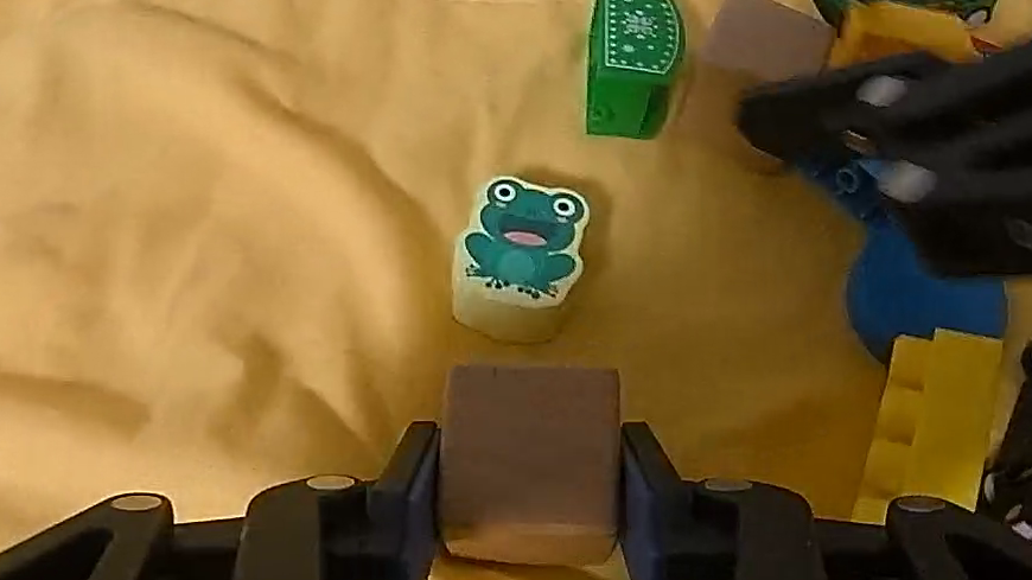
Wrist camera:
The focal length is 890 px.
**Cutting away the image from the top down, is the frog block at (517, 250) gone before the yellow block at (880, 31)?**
No

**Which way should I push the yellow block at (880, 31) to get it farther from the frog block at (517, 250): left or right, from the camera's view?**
Right

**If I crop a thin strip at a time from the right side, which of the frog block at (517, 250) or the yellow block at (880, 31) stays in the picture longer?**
The frog block

